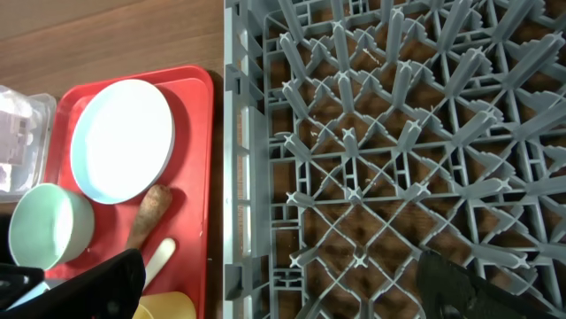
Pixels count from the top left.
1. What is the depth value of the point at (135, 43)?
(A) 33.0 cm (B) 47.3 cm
B
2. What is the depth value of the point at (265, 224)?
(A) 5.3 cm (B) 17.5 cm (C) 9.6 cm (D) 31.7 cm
D
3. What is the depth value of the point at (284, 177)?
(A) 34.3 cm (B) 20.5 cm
A
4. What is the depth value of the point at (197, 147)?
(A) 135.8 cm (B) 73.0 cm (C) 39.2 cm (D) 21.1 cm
C
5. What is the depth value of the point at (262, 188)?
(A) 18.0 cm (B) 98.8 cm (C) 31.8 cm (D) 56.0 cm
C
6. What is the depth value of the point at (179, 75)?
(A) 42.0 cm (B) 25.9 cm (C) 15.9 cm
A
